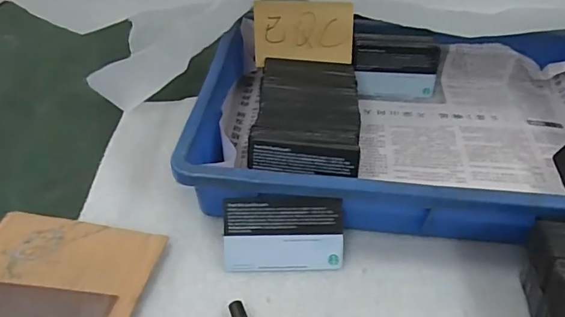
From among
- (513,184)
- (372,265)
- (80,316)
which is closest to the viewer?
(80,316)

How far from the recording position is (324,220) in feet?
1.067

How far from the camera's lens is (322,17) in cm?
41.8

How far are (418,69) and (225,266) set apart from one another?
0.915ft

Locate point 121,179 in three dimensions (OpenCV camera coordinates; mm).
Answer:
(-140, 19, 394)

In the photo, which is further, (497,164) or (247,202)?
(497,164)

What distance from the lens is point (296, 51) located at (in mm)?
432

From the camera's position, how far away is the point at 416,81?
46.4 centimetres

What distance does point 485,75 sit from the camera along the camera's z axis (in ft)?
1.602

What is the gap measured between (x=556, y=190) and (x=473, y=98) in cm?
13.0

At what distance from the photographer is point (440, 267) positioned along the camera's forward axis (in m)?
0.328

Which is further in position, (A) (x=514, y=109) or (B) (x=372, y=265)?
(A) (x=514, y=109)

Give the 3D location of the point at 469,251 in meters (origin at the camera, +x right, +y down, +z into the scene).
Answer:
(0.140, 0.070, 0.337)

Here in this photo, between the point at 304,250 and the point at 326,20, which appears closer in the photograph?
the point at 304,250

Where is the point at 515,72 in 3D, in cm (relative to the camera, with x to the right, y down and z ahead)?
(25.1, -9.3, 48.6)

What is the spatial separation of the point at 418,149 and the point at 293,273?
16.9 centimetres

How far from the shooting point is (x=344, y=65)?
1.417 ft

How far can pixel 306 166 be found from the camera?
35.5cm

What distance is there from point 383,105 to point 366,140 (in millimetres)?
59

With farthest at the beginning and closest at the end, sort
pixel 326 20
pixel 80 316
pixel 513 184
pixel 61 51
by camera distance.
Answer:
1. pixel 61 51
2. pixel 326 20
3. pixel 513 184
4. pixel 80 316

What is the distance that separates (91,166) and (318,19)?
247 mm

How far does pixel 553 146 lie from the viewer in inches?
16.18

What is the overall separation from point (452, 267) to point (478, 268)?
0.019 meters
